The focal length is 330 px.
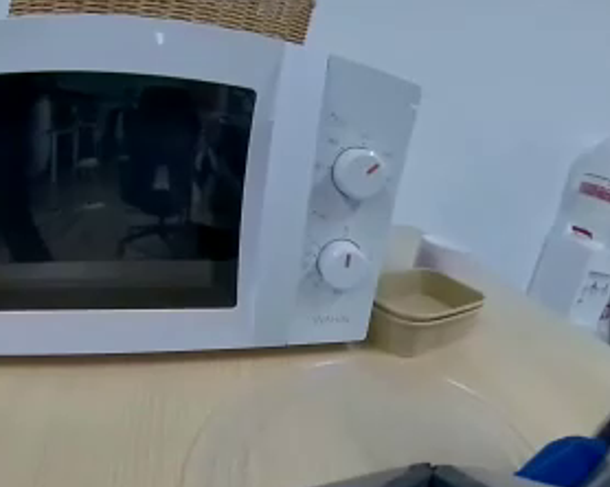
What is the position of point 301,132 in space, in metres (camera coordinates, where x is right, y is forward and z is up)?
(-0.004, 0.234, 0.076)

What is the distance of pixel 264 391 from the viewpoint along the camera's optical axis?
0.262m

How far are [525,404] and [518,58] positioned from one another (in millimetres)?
1403

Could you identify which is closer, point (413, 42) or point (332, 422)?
point (332, 422)

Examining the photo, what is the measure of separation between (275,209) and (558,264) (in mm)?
1599

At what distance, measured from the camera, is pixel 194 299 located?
0.275 meters

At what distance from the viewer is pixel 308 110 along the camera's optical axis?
23.3 cm

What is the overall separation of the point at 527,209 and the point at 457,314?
128.1 centimetres

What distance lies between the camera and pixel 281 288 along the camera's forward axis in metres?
0.266

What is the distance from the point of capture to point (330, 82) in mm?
240

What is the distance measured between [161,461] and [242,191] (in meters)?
0.189

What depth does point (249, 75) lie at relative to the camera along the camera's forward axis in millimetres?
232

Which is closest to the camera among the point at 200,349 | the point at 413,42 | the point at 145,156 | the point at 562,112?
the point at 145,156

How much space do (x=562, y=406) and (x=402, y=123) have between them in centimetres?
31.9

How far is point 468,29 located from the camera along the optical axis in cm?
105.7

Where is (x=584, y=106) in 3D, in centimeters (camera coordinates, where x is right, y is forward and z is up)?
(123.2, 116.7, 72.8)

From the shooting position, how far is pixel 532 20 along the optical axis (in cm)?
105.6

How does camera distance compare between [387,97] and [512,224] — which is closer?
[387,97]

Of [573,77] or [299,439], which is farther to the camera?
[573,77]

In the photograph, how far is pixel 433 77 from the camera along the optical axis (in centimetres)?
109.9

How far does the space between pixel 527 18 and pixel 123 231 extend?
1.567m

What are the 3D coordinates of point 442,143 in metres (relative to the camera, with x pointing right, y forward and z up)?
(0.486, 1.166, 0.391)

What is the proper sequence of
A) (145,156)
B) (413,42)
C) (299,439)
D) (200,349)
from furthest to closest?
1. (413,42)
2. (200,349)
3. (145,156)
4. (299,439)
